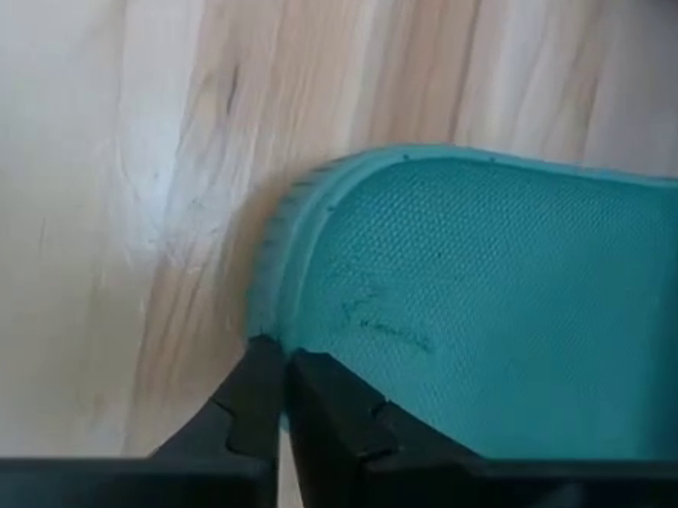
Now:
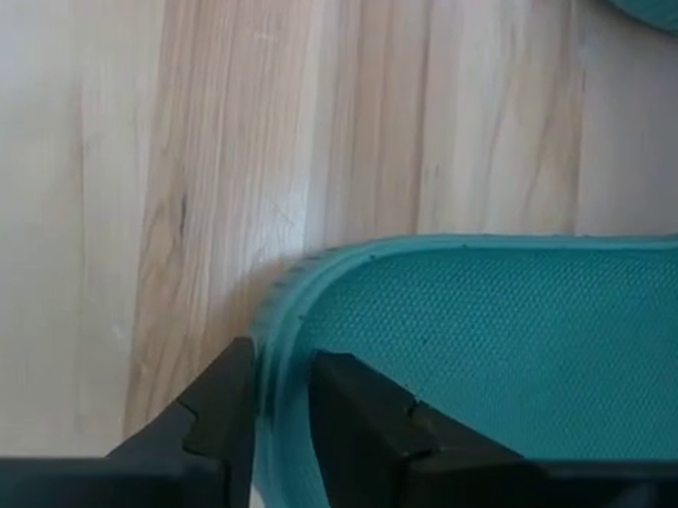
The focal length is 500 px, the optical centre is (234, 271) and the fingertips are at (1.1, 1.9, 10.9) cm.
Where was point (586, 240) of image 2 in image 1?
[590, 172]
